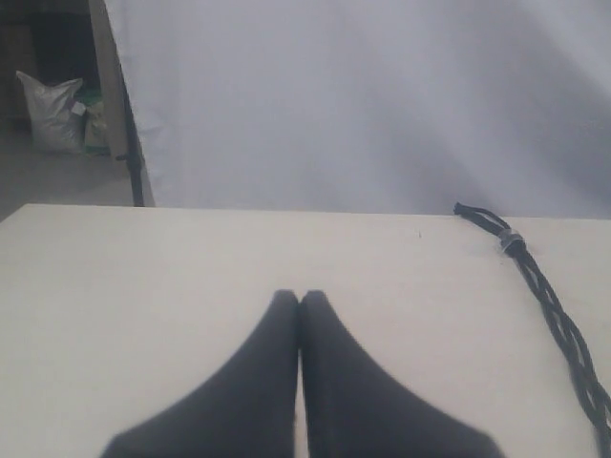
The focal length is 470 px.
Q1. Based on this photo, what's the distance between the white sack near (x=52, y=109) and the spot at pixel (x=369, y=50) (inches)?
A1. 105.9 in

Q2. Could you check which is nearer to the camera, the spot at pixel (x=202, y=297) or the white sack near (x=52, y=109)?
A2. the spot at pixel (x=202, y=297)

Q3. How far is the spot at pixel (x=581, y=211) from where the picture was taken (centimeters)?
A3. 94.7 cm

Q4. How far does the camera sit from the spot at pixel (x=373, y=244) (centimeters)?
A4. 62.4 cm

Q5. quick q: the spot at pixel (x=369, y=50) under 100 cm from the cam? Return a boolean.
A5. true

